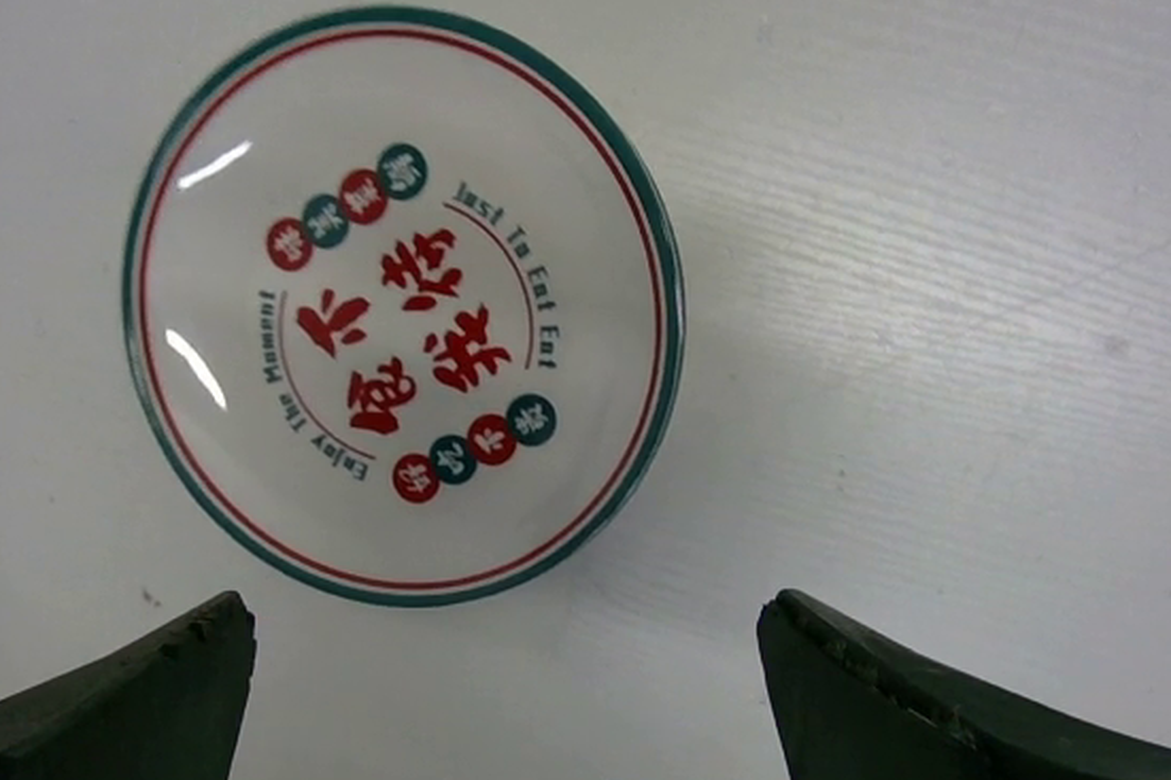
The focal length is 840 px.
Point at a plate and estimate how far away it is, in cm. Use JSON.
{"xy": [402, 290], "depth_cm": 25.5}
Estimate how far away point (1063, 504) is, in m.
0.242
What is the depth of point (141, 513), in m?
0.314
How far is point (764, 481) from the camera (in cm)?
25.9
